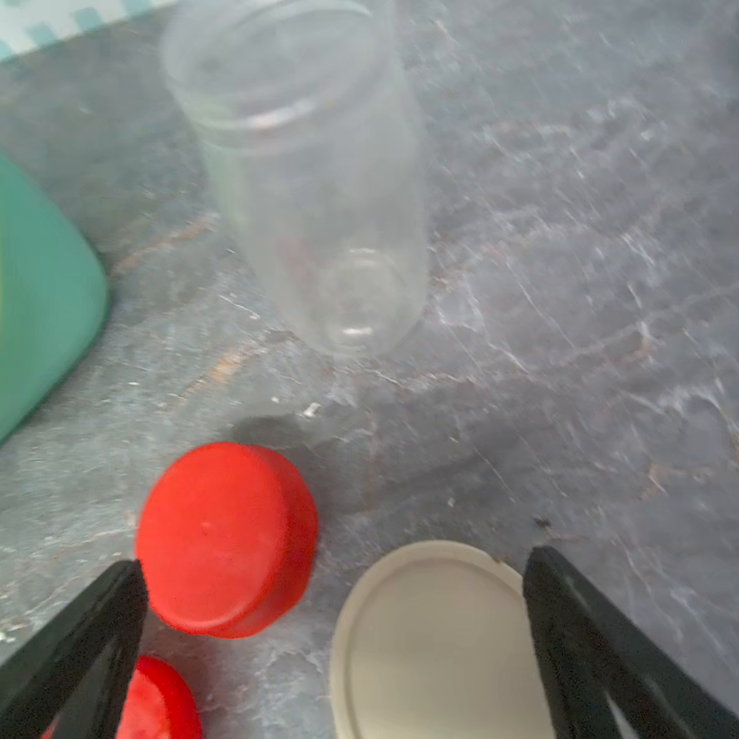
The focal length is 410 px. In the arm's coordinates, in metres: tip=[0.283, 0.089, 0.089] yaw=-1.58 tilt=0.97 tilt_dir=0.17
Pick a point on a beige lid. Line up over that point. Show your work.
Beige lid: at (435, 640)
Going straight down, the gripper lands at: (375, 593)
Error right in the image ≈ 0.021 m
Error up in the image ≈ -0.014 m
Image right, in the arm's axes = (cos(yaw), sin(yaw)) = (cos(-1.58), sin(-1.58)) = (-0.009, -1.000)
Image up, in the arm's axes = (-sin(yaw), cos(yaw)) = (1.000, -0.009)
Move = error right * image right + error up * image up = 0.021 * (-0.009, -1.000) + (-0.014) * (1.000, -0.009) = (-0.014, -0.021) m
Target = tip + move = (0.283, 0.089) + (-0.014, -0.021) = (0.269, 0.068) m
Distance to move = sqrt((-0.014)^2 + (-0.021)^2) = 0.025 m
Lined up to begin with (within 0.02 m)? 0.025 >= 0.02, so no
